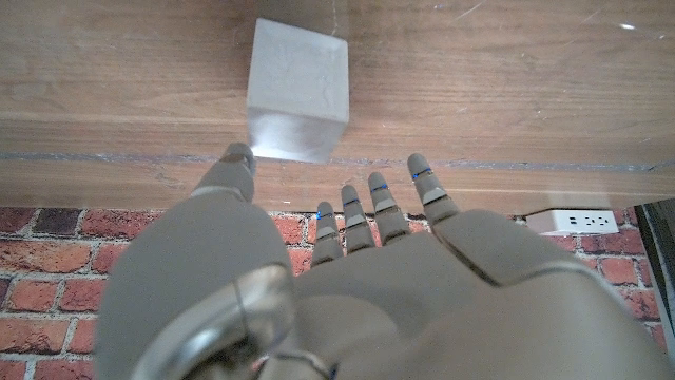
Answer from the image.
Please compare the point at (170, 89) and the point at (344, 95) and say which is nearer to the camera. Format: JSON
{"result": "point at (344, 95)"}
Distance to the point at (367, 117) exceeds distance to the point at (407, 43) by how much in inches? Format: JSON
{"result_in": 2.7}
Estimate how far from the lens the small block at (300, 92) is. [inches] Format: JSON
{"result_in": 4.8}
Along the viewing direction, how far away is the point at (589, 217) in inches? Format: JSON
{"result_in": 19.6}
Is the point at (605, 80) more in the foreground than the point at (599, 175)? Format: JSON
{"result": true}
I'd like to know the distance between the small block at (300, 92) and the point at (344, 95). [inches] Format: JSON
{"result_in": 1.0}
